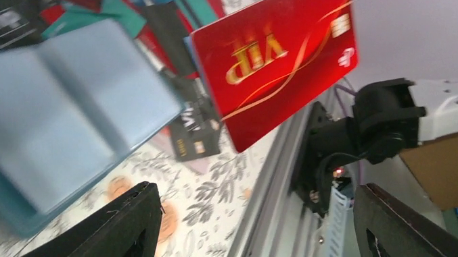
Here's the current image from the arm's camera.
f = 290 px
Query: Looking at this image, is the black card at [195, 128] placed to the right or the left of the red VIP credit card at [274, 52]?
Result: left
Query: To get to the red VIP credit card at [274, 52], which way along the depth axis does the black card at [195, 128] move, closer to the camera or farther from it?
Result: closer
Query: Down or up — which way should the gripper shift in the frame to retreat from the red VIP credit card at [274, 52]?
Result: down
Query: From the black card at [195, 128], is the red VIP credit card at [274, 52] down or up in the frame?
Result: up
